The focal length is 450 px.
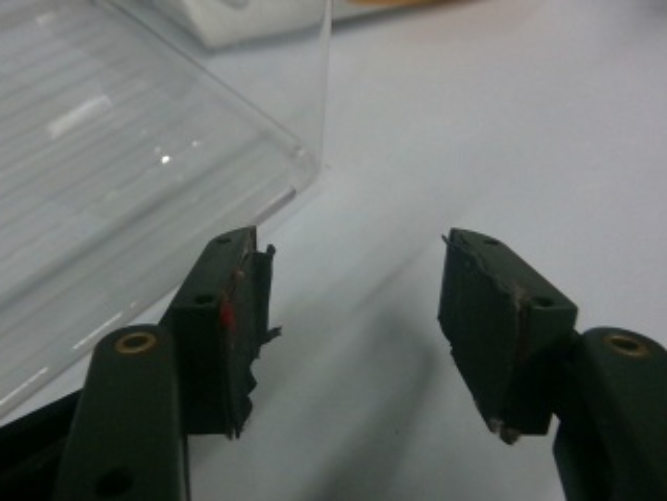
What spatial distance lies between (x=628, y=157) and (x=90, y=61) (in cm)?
19.2

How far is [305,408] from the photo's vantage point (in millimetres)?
105

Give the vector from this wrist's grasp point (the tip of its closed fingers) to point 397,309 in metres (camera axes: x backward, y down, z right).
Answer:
(-0.005, 0.008, 0.013)

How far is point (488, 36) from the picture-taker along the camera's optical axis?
0.599 ft

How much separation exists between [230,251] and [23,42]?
0.15 m

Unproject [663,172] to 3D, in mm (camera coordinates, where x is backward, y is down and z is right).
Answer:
(-150, -25, 106)

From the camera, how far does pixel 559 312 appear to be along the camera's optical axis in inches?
2.63

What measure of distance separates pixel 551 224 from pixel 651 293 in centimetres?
3.1

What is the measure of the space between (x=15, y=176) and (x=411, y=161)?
12.4 centimetres

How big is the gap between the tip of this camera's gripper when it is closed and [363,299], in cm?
0.9

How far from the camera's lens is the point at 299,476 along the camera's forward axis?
0.10 metres

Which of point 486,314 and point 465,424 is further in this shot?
point 465,424

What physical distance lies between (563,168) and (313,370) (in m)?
0.10

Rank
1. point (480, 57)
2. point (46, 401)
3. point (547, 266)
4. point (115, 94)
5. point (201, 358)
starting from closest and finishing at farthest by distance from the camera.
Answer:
point (201, 358) < point (46, 401) < point (547, 266) < point (115, 94) < point (480, 57)

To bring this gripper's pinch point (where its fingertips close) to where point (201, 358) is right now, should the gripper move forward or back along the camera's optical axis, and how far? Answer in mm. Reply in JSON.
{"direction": "back", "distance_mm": 46}

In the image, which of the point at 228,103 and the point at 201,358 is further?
the point at 228,103

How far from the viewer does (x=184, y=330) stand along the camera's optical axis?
0.217 ft

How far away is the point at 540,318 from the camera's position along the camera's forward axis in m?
0.07

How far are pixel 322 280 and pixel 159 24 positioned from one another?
128 mm

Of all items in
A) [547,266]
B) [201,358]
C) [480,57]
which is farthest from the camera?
[480,57]

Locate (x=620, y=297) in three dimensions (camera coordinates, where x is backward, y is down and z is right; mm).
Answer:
(-125, 13, 77)

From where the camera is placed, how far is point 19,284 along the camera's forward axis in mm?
115

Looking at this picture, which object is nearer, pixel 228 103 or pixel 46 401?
pixel 46 401

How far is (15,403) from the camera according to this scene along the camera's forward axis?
100mm

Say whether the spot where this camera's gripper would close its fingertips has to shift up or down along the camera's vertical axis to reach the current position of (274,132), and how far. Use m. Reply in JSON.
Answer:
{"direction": "up", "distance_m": 0.047}

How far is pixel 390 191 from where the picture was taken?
14.0 cm

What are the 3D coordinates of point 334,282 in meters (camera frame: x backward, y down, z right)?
(-0.122, 0.009, 0.000)
